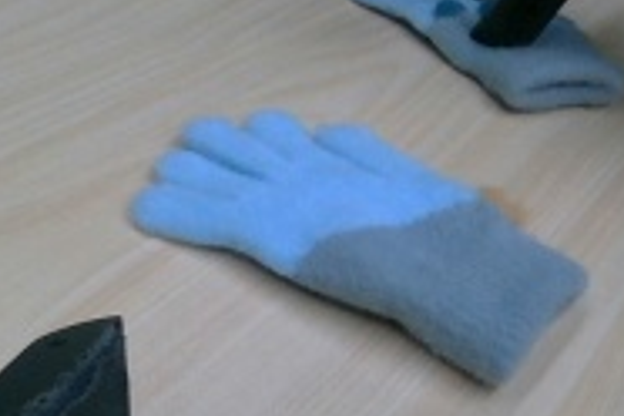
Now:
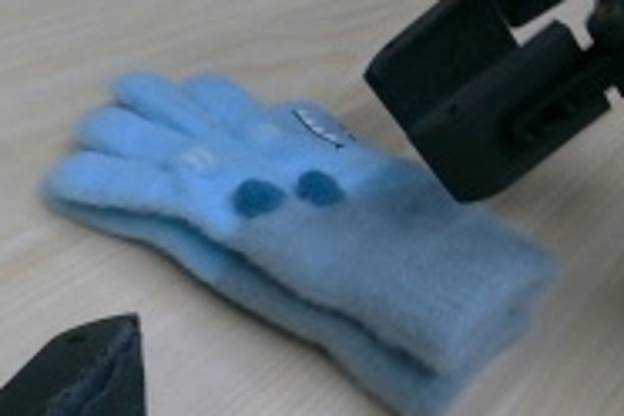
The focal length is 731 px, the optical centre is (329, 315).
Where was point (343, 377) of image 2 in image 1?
[419, 357]
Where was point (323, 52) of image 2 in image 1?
[369, 62]
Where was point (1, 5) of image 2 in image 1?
[76, 60]
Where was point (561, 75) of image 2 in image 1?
moved
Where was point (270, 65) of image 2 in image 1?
[320, 81]
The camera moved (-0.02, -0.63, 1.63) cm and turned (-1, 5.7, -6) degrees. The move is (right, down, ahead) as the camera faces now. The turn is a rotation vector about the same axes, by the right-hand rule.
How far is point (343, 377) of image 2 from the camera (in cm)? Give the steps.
Match in image 1: (419, 357)
Lens distortion: small
Without the rotation = (419, 357) rotated by (1, -5.7, 6) degrees = (342, 349)
Parallax in y = 349 - 377 = -28 px
Pixels from centre = 349 - 315 = 34 px
Depth = (focal length × move down - pixels from centre × move ahead) / parallax = (731 × (-0.63) - 34 × 1.63) / (-28) = (-460.53 - 55.42) / (-28) = -515.95 / (-28) = 18.4 cm
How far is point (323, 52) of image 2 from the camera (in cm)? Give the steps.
Match in image 1: (369, 62)
Lens distortion: small
Without the rotation = (369, 62) rotated by (1, -5.7, 6) degrees = (323, 50)
Parallax in y = 50 - 52 = -2 px, too small to triangulate
Depth by eye ≈ 28.7 cm
